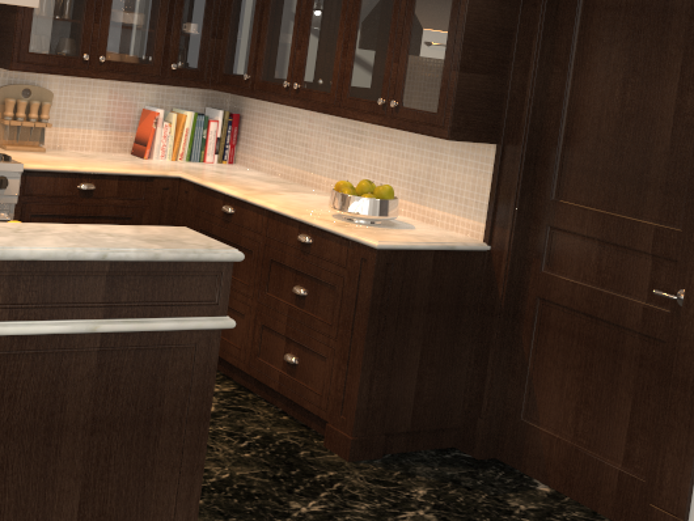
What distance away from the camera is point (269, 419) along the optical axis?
5.24 meters

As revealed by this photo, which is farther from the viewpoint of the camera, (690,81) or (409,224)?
(409,224)

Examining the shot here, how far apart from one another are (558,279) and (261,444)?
140cm

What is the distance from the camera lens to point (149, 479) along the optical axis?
314 centimetres

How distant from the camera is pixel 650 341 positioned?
458cm

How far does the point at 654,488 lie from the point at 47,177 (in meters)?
3.06

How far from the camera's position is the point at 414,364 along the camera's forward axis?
502cm

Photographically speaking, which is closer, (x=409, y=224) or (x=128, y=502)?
(x=128, y=502)

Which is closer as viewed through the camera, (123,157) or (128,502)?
(128,502)

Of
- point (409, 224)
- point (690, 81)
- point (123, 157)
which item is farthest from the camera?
point (123, 157)

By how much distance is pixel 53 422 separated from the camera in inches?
115

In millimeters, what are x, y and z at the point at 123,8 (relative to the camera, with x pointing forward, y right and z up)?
(5968, -1181, 1330)

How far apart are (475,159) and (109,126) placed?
2.28 meters

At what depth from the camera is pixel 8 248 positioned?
273cm

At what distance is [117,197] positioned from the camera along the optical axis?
231 inches

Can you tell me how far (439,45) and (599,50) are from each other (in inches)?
25.7

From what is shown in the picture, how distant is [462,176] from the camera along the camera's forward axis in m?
5.24

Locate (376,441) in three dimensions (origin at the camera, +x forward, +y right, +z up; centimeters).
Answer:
(496, 11, -74)

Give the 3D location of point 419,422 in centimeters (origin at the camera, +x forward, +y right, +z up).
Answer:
(511, 30, -67)

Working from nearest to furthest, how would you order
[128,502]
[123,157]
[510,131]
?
1. [128,502]
2. [510,131]
3. [123,157]

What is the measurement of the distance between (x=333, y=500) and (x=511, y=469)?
0.99 m

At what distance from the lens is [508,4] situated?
4.90m

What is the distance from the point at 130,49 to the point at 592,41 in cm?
252
